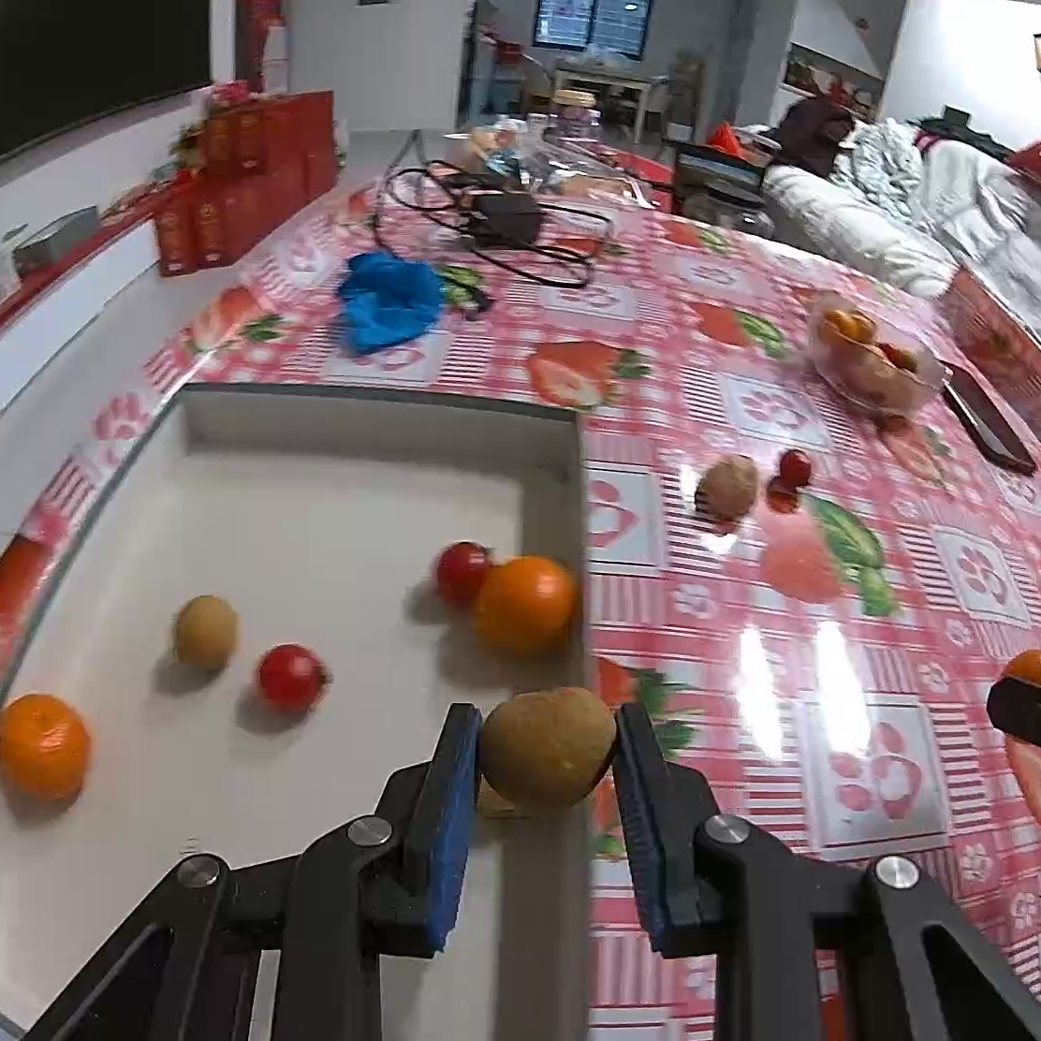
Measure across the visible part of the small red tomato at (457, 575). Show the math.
Real size ≈ 2.5 cm
Edges: (445, 602), (474, 542)
Size in the image = √((474 − 445)² + (602 − 542)²) = 67 px
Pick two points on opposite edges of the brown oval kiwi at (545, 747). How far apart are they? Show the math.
Real size ≈ 2.4 cm
Edges: (544, 689), (548, 810)
Size in the image = √((548 − 544)² + (810 − 689)²) = 121 px
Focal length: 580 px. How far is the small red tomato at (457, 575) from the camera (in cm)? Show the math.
Distance from the camera = focal length × real size / size in the image = 580 × 2.5 / 67 = 21.6 cm
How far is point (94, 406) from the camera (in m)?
1.08
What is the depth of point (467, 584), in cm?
20.8
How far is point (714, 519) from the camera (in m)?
0.27
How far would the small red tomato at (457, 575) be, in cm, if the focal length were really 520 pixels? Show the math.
Distance from the camera = focal length × real size / size in the image = 520 × 2.5 / 67 = 19.4 cm
